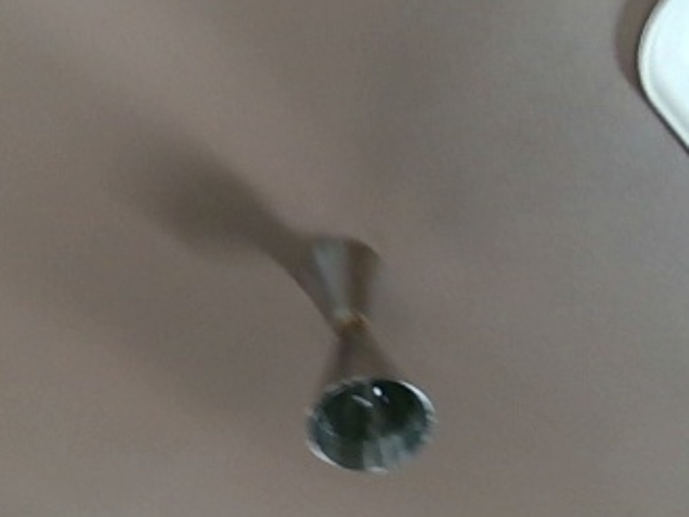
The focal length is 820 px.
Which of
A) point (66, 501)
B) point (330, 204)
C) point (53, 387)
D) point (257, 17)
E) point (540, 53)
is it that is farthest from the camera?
point (66, 501)

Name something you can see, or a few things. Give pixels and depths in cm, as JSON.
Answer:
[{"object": "jigger", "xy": [364, 402], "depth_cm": 32.0}]

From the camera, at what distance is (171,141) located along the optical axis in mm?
364

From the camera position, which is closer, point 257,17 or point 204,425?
point 257,17

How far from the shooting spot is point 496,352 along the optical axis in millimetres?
446

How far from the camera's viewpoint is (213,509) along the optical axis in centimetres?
48.8

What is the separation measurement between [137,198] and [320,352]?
0.422 feet

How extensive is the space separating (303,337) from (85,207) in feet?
0.431

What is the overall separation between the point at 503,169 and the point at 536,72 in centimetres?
4.6

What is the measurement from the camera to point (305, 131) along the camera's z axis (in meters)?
0.370

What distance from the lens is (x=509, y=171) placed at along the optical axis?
39.2 cm

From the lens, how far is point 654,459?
500mm

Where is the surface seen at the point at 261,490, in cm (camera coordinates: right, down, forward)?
(-5.0, 14.1, 48.4)

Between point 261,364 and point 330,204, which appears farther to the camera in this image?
point 261,364

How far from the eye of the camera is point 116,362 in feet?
1.388

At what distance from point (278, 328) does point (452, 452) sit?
0.451 ft

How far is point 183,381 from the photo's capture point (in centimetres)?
43.5

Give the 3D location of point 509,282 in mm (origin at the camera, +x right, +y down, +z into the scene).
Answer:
(82, 13, 423)
